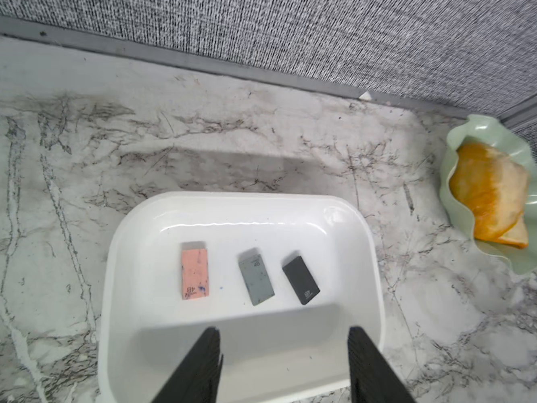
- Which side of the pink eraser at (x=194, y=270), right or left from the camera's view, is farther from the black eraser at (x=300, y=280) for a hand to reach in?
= left
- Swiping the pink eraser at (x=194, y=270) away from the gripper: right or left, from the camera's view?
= left
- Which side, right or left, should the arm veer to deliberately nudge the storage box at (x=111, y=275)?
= left
